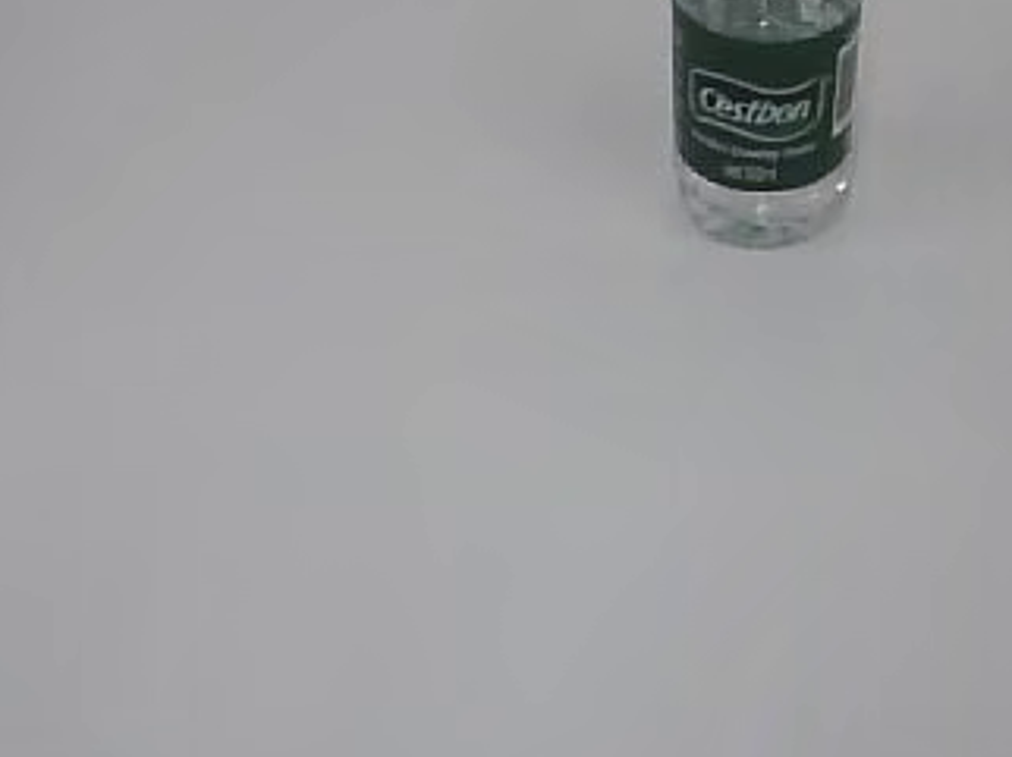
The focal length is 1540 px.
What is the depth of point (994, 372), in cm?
47.4
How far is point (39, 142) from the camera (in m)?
0.552
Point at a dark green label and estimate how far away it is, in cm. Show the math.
Pixel: (765, 108)
Endpoints: (674, 97), (849, 103)
Apparent span = √((849 - 674)² + (103 - 97)²) = 175 px
Physical span ≈ 5.5 cm
Distance = focal length · physical span / apparent span = 1540 · 5.5 / 175 = 48.4 cm
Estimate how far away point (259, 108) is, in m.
0.563
